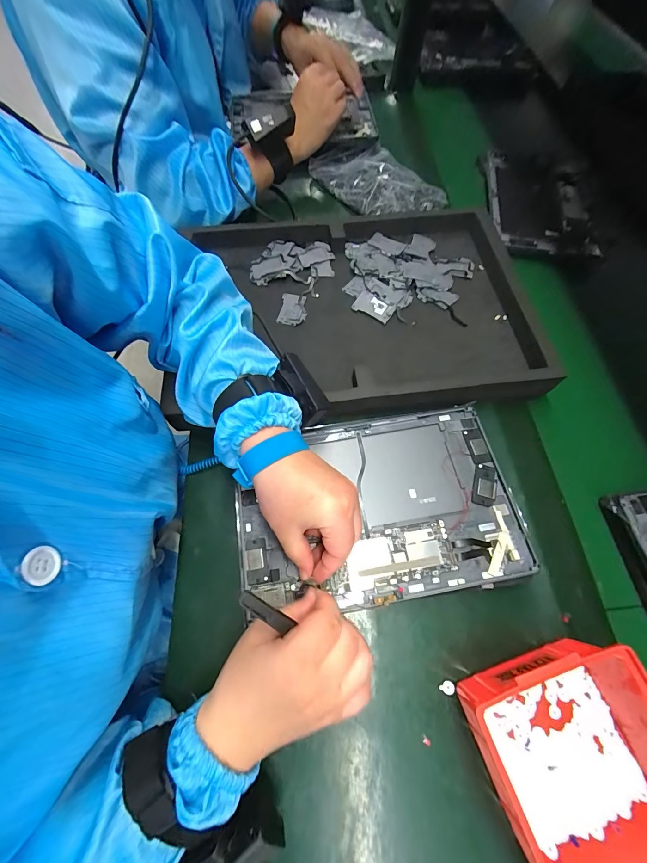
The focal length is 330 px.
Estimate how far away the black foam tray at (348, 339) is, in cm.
41.7
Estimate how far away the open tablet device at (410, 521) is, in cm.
31.7
